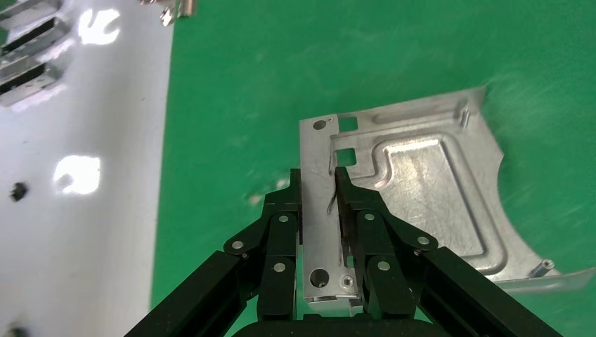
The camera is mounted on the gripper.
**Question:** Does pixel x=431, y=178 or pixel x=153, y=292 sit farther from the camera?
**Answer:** Pixel x=153, y=292.

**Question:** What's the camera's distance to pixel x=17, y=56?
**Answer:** Approximately 51.3 centimeters.

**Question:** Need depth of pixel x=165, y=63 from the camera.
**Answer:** Approximately 43.1 centimeters.

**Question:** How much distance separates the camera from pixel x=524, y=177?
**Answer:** Approximately 16.7 centimeters.

